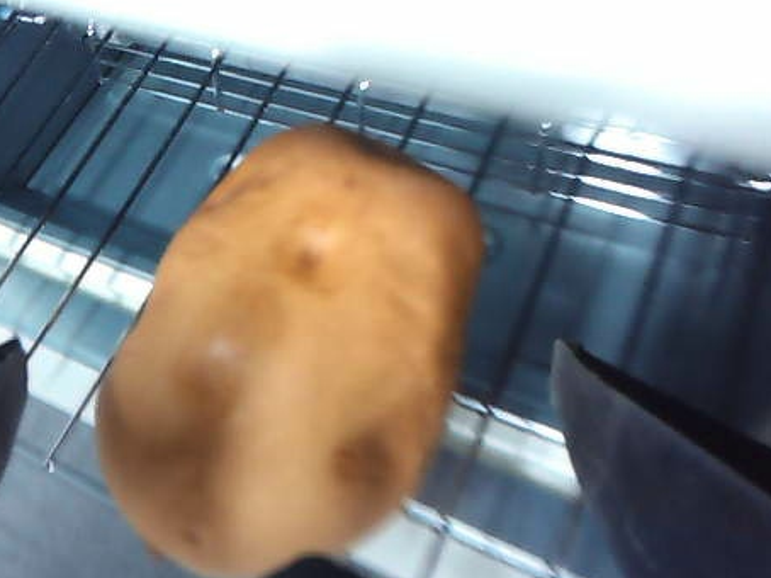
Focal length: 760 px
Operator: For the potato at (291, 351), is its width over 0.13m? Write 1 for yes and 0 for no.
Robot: 0
